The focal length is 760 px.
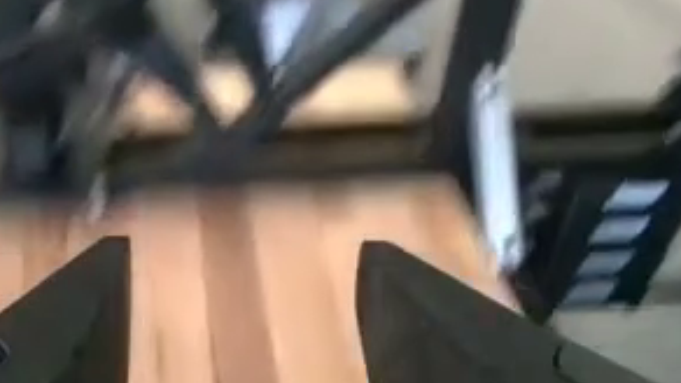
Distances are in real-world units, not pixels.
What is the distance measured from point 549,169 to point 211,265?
332 mm

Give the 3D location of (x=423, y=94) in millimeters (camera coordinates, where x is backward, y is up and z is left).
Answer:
(-696, 87, -70)

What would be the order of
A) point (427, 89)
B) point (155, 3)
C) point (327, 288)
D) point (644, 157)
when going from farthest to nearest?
1. point (644, 157)
2. point (427, 89)
3. point (327, 288)
4. point (155, 3)

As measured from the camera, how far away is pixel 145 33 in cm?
30.7

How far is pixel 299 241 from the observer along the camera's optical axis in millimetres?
631

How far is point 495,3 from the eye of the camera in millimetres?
610

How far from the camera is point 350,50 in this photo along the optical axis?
61.5 cm

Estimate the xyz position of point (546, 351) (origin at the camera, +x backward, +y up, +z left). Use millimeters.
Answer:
(-78, -15, -19)

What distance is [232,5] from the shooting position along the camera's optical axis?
12.47 inches

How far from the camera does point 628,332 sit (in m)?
1.769

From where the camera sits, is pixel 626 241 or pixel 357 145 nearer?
pixel 357 145

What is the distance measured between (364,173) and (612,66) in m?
2.012

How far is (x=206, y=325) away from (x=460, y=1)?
315 millimetres

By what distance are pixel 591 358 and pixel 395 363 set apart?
26 mm

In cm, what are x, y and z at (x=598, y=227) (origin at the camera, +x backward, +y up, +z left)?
(-78.5, -3.3, -23.9)

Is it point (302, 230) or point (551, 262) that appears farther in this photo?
point (551, 262)

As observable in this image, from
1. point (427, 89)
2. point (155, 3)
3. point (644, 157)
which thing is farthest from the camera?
point (644, 157)

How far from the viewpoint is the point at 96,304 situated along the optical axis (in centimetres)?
7.9

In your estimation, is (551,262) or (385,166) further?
(551,262)

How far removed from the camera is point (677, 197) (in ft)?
2.575

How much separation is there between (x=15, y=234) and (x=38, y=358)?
1.898ft

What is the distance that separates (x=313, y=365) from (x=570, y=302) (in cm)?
39.4

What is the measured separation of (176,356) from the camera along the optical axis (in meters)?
0.526
